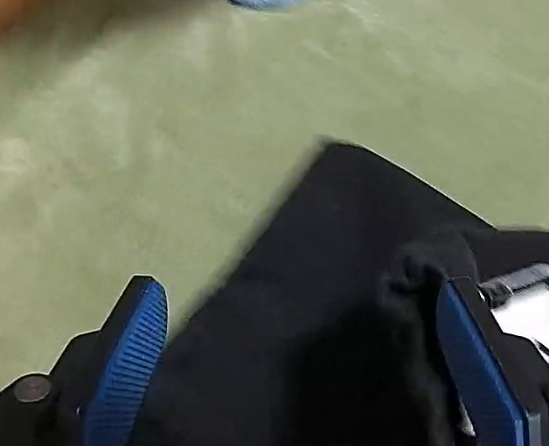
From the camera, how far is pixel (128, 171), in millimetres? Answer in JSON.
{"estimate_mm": 277}
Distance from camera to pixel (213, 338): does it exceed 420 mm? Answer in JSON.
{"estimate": false}
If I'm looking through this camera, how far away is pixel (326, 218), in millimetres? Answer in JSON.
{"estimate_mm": 261}
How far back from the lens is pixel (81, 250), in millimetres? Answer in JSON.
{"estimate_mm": 245}
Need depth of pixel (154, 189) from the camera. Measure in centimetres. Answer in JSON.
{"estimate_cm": 27.3}
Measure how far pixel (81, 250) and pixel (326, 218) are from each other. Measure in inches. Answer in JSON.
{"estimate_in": 4.9}
